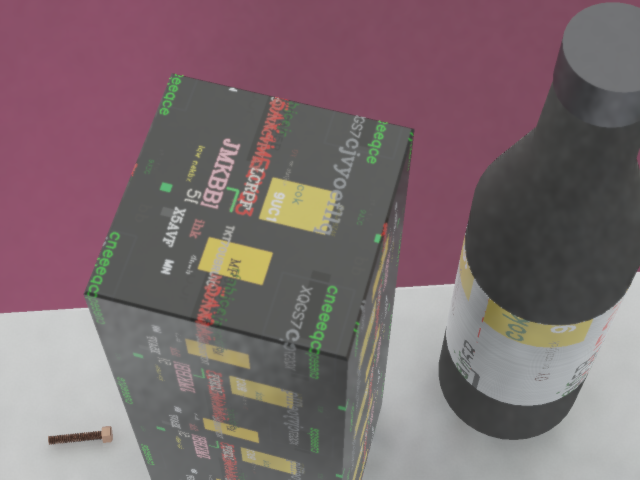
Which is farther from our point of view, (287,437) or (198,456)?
(198,456)

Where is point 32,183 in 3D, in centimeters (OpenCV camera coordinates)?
(-34.5, -6.8, 156.9)

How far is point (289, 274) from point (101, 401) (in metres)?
0.23

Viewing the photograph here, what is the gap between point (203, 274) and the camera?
34.0 cm

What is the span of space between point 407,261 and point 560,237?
111.6 cm

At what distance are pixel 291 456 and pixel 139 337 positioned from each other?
0.08m

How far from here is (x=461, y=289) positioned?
471 millimetres

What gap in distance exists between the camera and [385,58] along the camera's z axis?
1.66 meters

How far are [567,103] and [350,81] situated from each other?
128.9 centimetres

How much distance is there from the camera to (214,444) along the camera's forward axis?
41.8cm

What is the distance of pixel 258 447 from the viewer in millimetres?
408

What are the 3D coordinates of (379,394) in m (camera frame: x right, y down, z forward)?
(0.023, 0.060, 0.511)

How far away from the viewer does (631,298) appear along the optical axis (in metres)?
0.57

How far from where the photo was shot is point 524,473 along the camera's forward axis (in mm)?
536

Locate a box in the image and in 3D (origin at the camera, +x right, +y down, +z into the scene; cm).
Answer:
(253, 285), at (-1.7, 1.2, 33.8)

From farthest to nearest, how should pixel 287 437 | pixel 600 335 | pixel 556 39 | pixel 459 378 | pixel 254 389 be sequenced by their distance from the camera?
pixel 556 39, pixel 459 378, pixel 600 335, pixel 287 437, pixel 254 389

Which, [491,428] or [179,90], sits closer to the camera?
[179,90]

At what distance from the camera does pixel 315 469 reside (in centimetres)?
41.2
